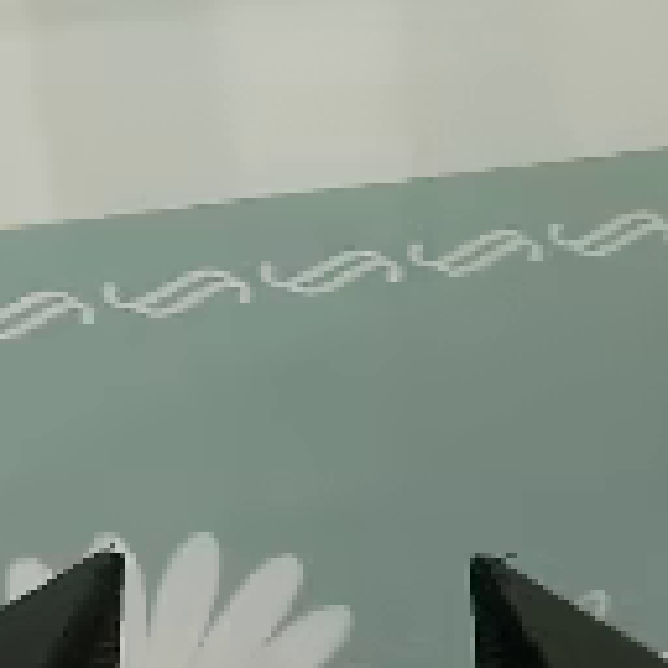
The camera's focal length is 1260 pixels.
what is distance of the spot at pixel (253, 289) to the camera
Roughly 279 mm
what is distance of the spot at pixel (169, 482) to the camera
Roughly 283 mm
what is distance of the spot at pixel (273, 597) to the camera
Roughly 295 mm
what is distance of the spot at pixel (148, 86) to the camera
Roughly 263 mm
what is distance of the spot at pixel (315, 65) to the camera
Roughly 271 mm
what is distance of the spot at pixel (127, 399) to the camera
Roughly 276 mm
